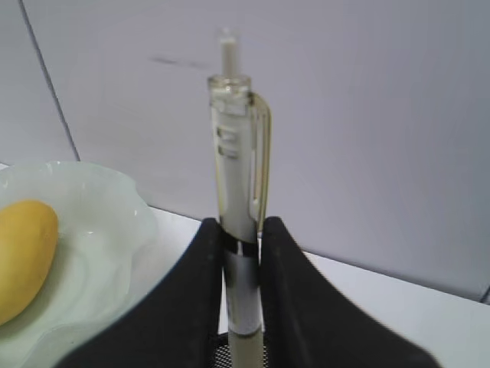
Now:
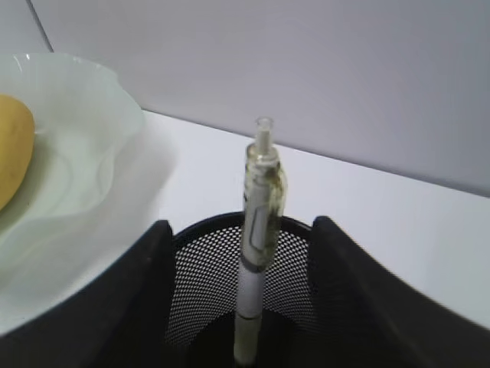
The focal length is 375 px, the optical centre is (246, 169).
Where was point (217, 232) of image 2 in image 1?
[222, 350]
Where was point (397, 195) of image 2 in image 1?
[382, 297]
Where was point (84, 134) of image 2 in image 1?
[102, 234]
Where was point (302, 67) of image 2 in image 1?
[294, 184]
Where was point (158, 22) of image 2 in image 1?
[173, 144]
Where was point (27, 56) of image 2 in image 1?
[58, 162]
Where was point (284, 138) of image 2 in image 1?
hidden
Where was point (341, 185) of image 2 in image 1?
hidden
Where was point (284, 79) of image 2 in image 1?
[279, 192]
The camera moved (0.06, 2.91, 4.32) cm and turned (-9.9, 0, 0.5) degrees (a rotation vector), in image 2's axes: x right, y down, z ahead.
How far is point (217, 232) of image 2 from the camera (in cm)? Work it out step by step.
In image 1: (222, 350)
Lens distortion: small
Without the rotation = (222, 350) rotated by (9.9, 0, -0.5) degrees = (225, 276)
Disparity in y = 276 − 232 = 44 px
Pixels from centre = 276 − 169 = 107 px
Depth = (focal length × move down − pixels from centre × move ahead) ÷ disparity = (375 × 2.91 − 107 × 4.32) ÷ 44 = (1091.25 − 462.24) ÷ 44 = 629.01 ÷ 44 = 14.3 cm
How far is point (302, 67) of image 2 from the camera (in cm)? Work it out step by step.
In image 1: (294, 184)
Lens distortion: small
Without the rotation = (294, 184) rotated by (9.9, 0, -0.5) degrees = (294, 118)
Disparity in y = 118 − 67 = 51 px
Pixels from centre = 118 − 169 = -51 px
Depth = (focal length × move down − pixels from centre × move ahead) ÷ disparity = (375 × 2.91 − (-51) × 4.32) ÷ 51 = (1091.25 − (-220.32)) ÷ 51 = 1311.57 ÷ 51 = 25.7 cm
